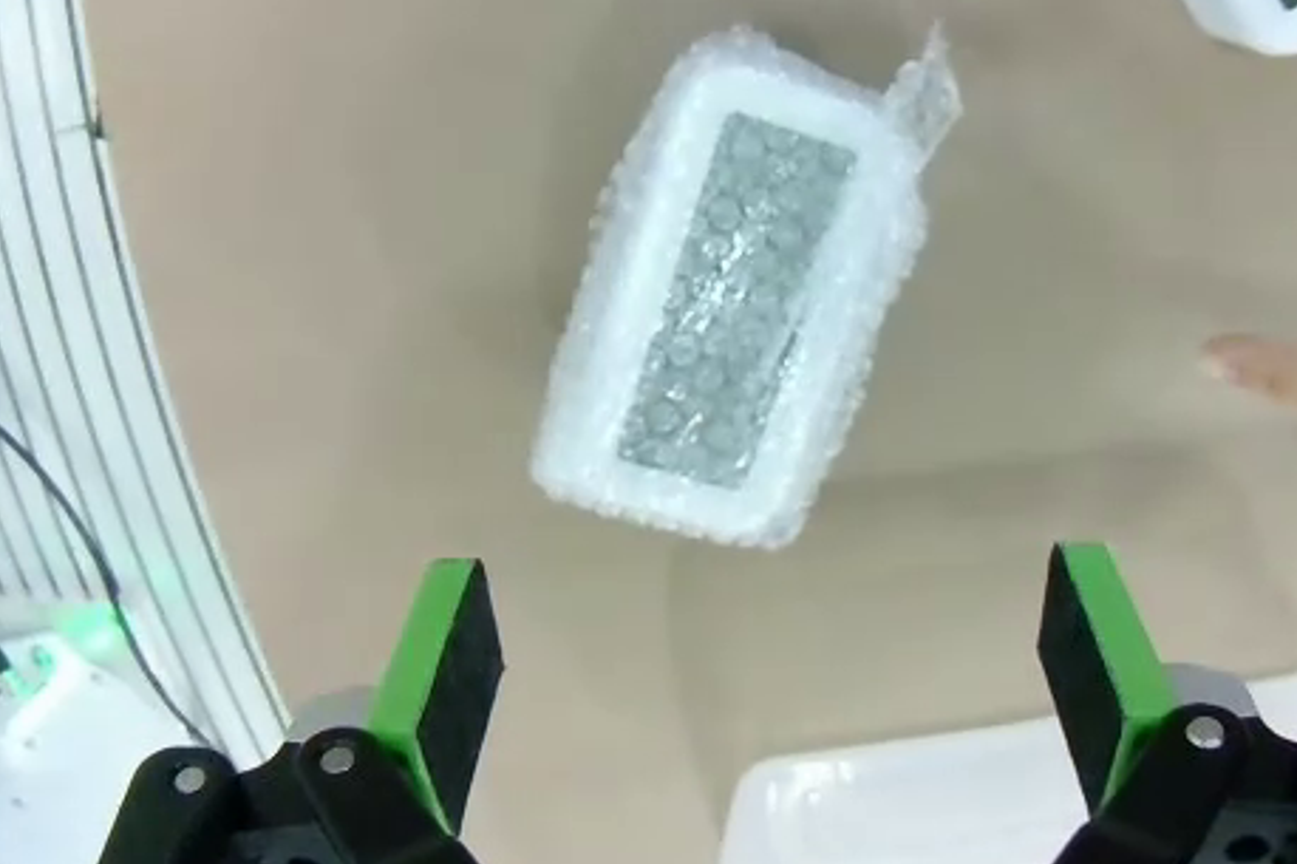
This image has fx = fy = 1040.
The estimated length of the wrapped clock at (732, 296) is 14 cm.
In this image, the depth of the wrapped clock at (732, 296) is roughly 30 cm.
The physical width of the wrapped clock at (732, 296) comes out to 9 cm.
